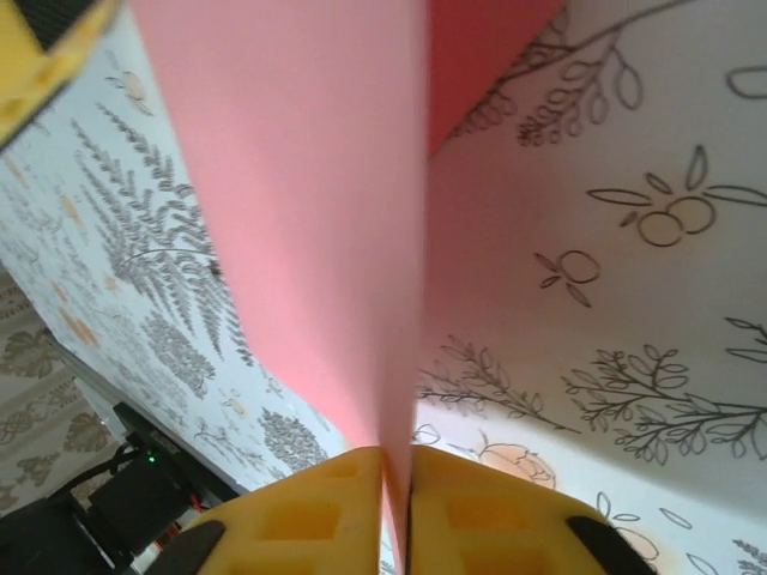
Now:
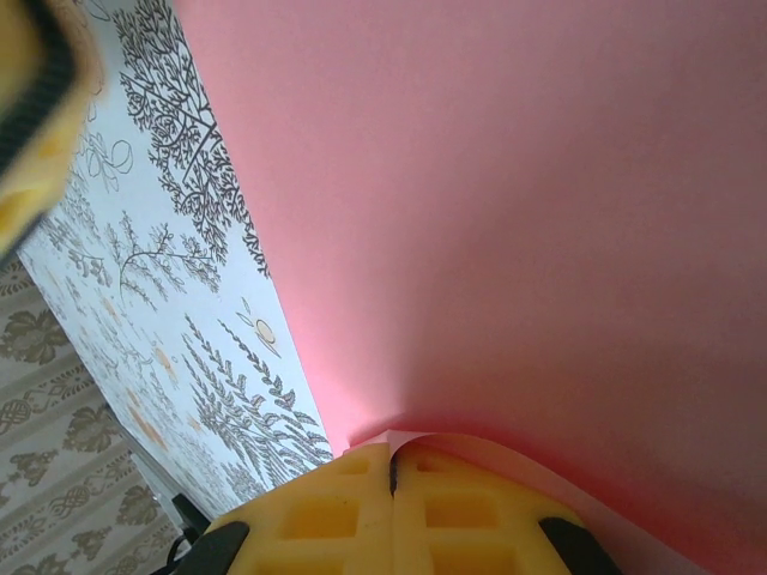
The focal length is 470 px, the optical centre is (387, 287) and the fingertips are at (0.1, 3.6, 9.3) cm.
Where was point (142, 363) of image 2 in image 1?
[55, 231]
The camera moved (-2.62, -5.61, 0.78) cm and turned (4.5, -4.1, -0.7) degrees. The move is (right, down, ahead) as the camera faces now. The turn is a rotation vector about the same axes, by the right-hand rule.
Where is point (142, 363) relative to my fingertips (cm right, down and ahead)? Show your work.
Match in image 1: (55, 231)
Lens distortion: small
Corrected for the turn = (55, 231) rotated by (-4.5, 4.1, 0.7) degrees = (105, 266)
Shift in y = 266 - 363 = -97 px
Pixels from centre = 266 - 287 = -21 px
Depth = (focal length · move down - pixels from centre · move ahead) / shift = (470 · (-5.61) - (-21) · 0.78) / (-97) = (-2636.7 - (-16.38)) / (-97) = -2620.32 / (-97) = 27.0 cm
Right of the camera = (x - centre x) · depth / focal length = (142 - 387) · 27.0 / 470 = -14.1 cm
Down from the camera = (y - centre y) · depth / focal length = (363 - 287) · 27.0 / 470 = 4.4 cm
From the fingertips = (right, down, depth) - fingertips = (-14.1, 4.4, 27.0) - (0.1, 3.6, 9.3) = (-14.2, 0.8, 17.7) cm
Is that point where the fingertips would close? no
